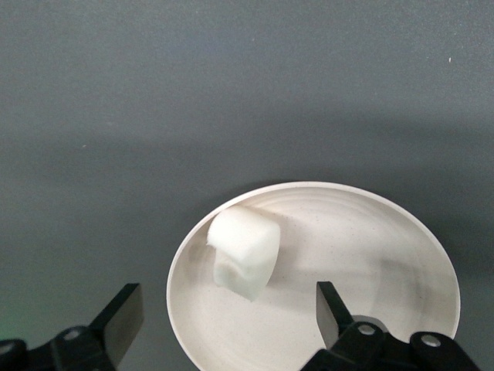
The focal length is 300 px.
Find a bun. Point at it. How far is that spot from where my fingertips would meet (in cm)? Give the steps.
Where the fingertips would meet: pixel (230, 302), depth: about 16.4 cm
Bun: pixel (242, 251), depth: about 18.8 cm
Forward = object depth - fingertip depth = 18.8 - 16.4 = 2.4 cm
Right of the fingertips: about 0.6 cm
Down from the fingertips: about -2.3 cm
Distance = sqrt(forward^2 + right^2 + down^2) = sqrt(2.4^2 + 0.6^2 + (-2.3)^2) = 3.4 cm
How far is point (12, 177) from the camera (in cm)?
23.3
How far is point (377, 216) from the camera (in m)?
0.20
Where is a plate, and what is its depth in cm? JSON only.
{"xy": [401, 239], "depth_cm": 19.8}
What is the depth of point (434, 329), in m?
0.20
